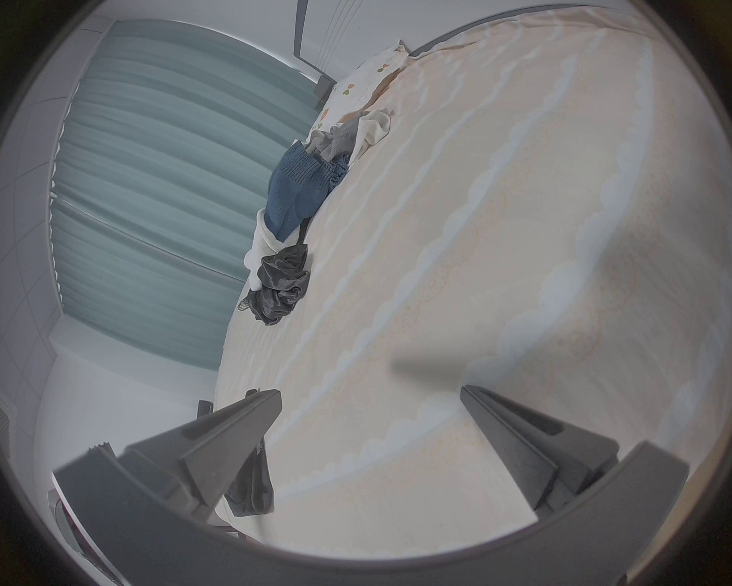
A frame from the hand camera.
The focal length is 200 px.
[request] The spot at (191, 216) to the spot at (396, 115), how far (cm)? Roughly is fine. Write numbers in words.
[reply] one hundred seventy-two centimetres
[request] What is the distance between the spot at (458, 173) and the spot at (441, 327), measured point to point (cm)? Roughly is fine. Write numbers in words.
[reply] twelve centimetres
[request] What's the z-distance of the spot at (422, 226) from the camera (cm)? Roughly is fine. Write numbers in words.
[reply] fifteen centimetres
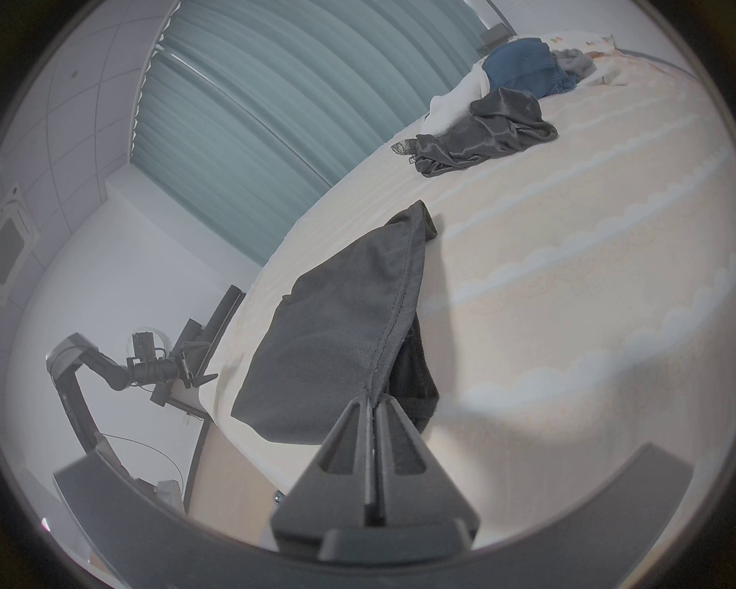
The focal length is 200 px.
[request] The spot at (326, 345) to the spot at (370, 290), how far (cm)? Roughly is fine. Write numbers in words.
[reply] six centimetres
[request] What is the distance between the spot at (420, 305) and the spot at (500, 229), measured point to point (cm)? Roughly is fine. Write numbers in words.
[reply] nine centimetres
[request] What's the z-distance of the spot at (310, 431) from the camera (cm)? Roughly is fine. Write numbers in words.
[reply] fourteen centimetres
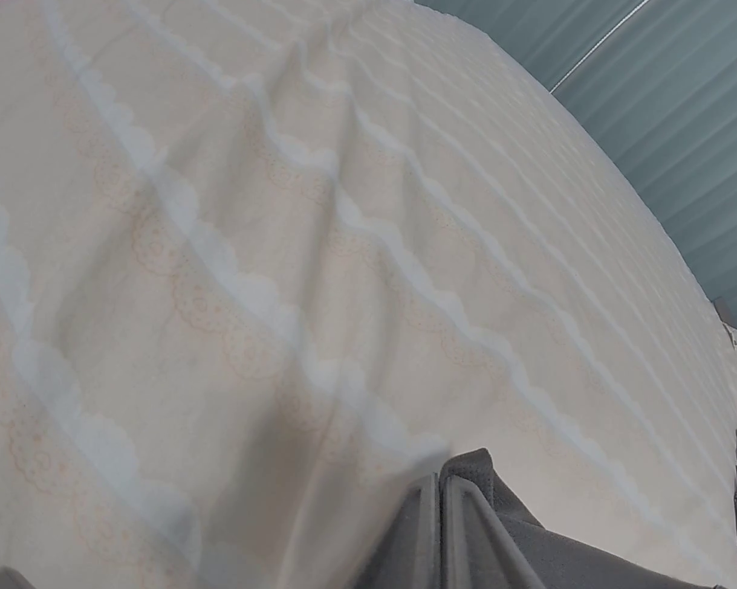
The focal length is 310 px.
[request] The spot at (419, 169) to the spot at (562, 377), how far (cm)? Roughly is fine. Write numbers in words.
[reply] eighteen centimetres
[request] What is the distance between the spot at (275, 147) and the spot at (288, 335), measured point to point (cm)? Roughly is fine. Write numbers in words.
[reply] eleven centimetres
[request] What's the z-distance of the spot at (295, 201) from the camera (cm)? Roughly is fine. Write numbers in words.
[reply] fifteen centimetres
